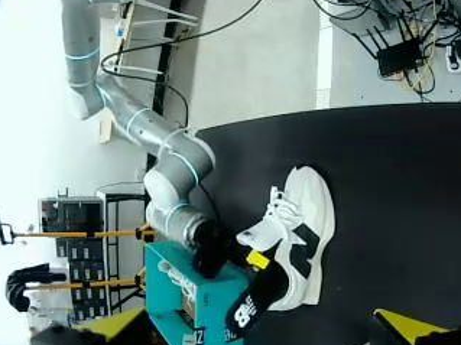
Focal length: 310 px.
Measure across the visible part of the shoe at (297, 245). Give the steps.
Real size ≈ 22.8 cm
Edge pixels: (271, 189), (318, 291)
Apparent size = sqrt((318 - 271)^2 + (291 - 189)^2) = 112 px
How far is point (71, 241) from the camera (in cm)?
262.9
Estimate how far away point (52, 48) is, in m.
2.511
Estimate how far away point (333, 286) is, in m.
0.579
